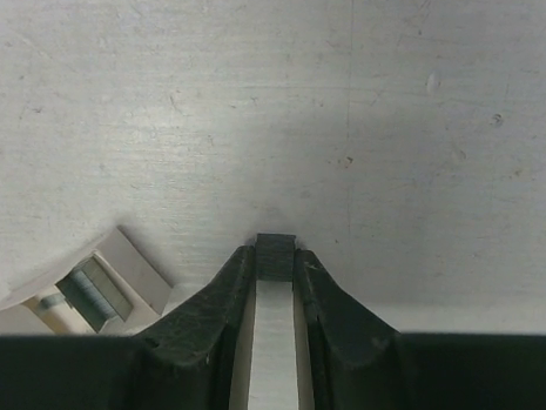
The depth at pixel x=19, y=189 is 147 millimeters.
Measured in 3D, the distance from pixel x=149, y=126 to pixel x=89, y=222 is 40 millimeters.
In this image, the depth of pixel x=28, y=4 is roughly 122 millimeters.
The image puts pixel x=86, y=41 at a depth of 125 millimeters.
From the lens, pixel x=89, y=222 is about 150 millimeters away.
The actual distance between pixel x=19, y=189 and pixel x=86, y=41 is close to 54 millimeters.
Pixel x=149, y=126 has a depth from the camera of 135 millimeters.
